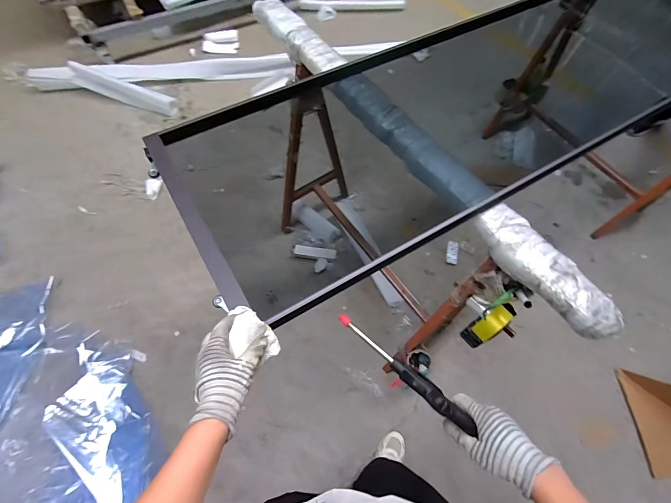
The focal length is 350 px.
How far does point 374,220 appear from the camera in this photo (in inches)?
70.47

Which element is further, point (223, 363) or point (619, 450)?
point (619, 450)

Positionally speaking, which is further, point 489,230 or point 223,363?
point 489,230

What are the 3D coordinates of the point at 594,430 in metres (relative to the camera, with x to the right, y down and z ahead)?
(0.985, 0.682, 1.235)

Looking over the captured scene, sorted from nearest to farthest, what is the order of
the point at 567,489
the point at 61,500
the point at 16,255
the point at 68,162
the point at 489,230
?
the point at 567,489 → the point at 489,230 → the point at 61,500 → the point at 16,255 → the point at 68,162

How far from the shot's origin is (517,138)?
6.441 ft

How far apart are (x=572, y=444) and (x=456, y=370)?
0.478 m

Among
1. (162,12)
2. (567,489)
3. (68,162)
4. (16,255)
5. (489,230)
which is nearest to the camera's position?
(567,489)

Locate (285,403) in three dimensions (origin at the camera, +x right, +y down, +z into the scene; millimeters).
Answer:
(-188, 583, 1304)

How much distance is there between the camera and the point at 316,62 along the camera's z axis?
3.186 ft

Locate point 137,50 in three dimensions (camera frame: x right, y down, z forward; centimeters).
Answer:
(-125.4, -127.4, 235.3)

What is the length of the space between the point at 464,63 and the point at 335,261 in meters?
1.579

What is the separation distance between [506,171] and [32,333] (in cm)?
242.1

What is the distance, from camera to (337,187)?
1.835 metres

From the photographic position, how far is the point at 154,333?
149.3cm

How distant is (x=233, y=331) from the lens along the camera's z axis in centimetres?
48.0

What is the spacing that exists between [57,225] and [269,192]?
102.0cm

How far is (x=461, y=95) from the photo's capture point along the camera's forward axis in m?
2.287

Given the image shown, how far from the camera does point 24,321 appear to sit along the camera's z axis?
1496 mm

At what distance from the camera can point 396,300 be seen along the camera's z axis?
4.865 ft

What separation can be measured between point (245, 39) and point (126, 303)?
1.878 m

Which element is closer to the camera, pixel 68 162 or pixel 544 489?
pixel 544 489

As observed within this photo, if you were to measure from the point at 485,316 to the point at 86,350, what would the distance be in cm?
148.5
